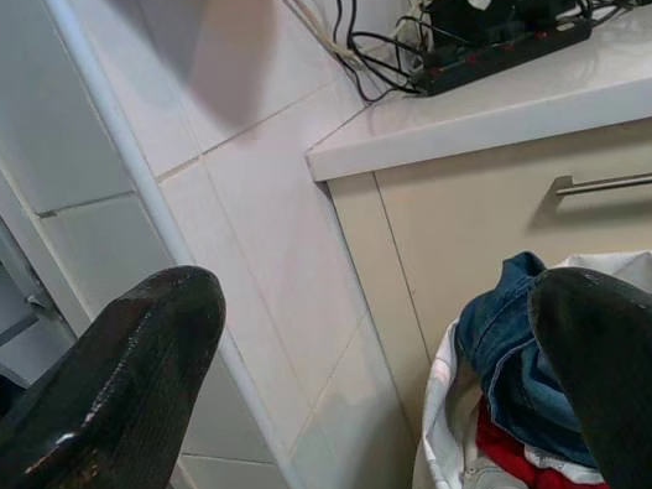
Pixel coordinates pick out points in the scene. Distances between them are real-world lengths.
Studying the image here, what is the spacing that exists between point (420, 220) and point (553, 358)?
463 mm

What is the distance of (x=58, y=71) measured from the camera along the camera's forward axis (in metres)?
0.32

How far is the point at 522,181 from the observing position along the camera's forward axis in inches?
18.63

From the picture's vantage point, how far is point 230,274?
0.42 metres

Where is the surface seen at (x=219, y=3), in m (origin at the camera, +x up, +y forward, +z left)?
(0.219, 0.452, 0.096)

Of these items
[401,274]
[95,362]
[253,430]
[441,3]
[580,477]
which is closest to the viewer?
[95,362]

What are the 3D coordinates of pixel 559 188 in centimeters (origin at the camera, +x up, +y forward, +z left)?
(5.2, 45.8, -21.8)

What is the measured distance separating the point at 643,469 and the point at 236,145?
423 millimetres

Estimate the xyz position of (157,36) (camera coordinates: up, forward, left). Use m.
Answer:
(0.157, 0.379, 0.127)

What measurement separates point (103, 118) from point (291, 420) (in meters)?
0.30

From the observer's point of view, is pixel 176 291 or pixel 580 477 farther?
pixel 580 477

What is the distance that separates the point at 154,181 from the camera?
13.95 inches

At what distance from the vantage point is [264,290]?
45.5 cm

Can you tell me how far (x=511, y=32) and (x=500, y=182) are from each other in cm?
30.9

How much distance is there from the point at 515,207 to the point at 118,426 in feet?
1.59

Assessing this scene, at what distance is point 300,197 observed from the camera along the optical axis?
0.53 metres

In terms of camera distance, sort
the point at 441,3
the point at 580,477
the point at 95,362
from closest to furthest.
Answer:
the point at 95,362 < the point at 580,477 < the point at 441,3

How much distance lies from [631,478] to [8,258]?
457 mm

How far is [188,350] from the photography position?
0.274 ft

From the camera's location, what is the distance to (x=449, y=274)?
0.57 m

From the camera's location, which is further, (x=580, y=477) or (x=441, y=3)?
(x=441, y=3)

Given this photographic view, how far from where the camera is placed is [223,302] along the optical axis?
0.339 feet
